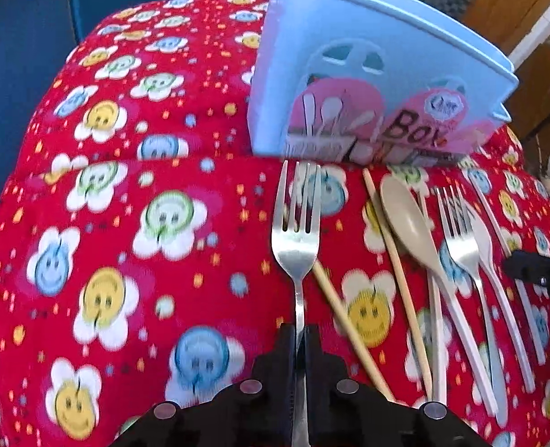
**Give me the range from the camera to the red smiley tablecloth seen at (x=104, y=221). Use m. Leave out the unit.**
0.133

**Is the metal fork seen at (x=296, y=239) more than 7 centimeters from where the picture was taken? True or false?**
True.

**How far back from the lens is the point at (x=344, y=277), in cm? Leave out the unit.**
13.9

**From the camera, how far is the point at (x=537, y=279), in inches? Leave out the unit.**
5.2

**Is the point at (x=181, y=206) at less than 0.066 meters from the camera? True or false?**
False.

